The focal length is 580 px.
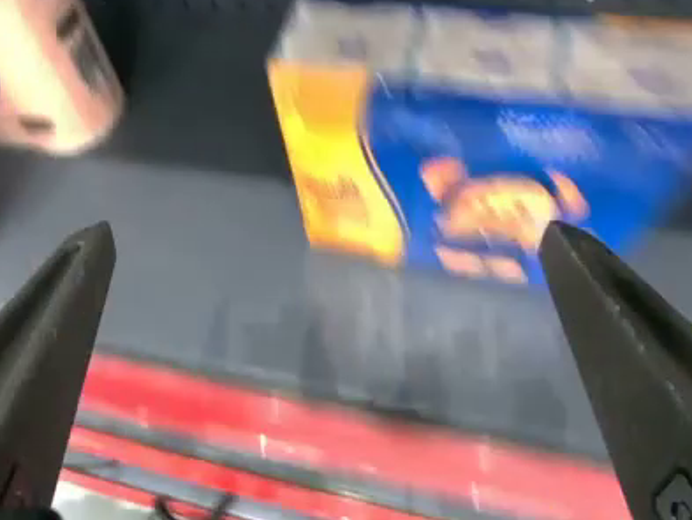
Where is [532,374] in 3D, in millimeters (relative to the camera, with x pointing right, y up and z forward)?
(99, -62, 320)

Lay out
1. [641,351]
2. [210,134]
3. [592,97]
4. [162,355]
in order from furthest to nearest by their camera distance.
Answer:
[210,134]
[162,355]
[592,97]
[641,351]

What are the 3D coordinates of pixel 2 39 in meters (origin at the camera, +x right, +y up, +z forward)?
(-0.207, 0.134, 0.321)

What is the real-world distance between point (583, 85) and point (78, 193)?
1.065 ft

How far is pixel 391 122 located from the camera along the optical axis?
0.788ft

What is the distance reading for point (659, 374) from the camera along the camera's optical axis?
90 millimetres

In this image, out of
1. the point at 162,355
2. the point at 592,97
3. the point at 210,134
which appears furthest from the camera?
the point at 210,134

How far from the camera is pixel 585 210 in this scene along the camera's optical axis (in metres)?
0.267

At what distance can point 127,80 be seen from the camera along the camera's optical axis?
0.441 m

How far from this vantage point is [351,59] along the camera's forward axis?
229 millimetres

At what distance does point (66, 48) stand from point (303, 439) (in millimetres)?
288

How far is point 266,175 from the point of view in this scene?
393mm

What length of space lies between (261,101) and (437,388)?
0.815 ft

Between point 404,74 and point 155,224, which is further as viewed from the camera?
point 155,224

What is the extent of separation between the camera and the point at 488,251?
31.7 centimetres

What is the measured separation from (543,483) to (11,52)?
39.3cm

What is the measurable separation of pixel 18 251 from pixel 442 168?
286 millimetres

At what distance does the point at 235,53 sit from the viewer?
0.455 meters

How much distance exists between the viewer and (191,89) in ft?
1.430

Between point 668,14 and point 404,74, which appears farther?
point 668,14

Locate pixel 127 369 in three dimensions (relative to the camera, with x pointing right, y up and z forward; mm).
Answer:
(-129, -65, 324)

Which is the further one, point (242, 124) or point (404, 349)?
point (242, 124)

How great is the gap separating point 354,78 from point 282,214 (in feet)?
0.536
